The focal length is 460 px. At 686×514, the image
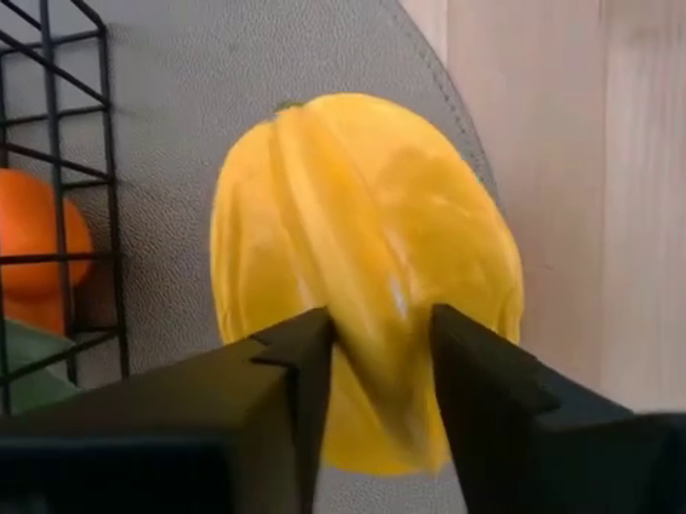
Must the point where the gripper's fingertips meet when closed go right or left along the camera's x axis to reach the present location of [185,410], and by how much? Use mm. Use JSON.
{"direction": "left", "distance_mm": 24}

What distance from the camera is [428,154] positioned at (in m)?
0.104

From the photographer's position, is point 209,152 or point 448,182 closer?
point 448,182

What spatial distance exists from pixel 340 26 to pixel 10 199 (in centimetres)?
12.0

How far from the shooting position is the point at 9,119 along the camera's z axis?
0.183 metres

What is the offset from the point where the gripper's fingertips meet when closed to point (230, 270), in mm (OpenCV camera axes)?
(-35, -15, 0)

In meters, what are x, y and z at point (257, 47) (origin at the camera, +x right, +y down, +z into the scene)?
(-0.030, -0.073, 0.159)

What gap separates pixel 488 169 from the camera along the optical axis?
0.145 meters

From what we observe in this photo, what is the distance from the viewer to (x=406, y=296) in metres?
0.097

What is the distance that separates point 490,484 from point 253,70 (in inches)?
5.62

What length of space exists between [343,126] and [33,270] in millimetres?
110

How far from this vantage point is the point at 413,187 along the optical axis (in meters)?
0.102

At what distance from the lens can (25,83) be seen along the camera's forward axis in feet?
0.600

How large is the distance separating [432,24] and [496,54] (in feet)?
0.075

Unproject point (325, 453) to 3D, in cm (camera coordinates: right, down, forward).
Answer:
(-0.4, 4.5, 10.6)

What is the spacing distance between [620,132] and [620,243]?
0.033 m

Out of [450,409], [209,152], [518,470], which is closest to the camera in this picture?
[518,470]

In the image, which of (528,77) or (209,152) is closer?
(528,77)

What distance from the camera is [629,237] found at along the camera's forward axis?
0.450 ft

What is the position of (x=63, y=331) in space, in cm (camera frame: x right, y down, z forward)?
(-9.4, 2.5, 15.1)

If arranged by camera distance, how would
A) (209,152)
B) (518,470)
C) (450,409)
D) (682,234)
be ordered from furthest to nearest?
(209,152)
(682,234)
(450,409)
(518,470)

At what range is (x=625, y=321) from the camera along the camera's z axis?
13.8 centimetres

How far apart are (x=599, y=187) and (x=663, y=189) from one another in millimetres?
17

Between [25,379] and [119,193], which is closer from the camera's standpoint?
[25,379]

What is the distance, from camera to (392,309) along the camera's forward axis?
0.096 meters

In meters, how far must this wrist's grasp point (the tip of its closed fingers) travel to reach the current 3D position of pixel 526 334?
0.060

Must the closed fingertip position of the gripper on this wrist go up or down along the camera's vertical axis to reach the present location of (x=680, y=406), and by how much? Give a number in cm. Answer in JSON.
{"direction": "down", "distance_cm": 2.6}
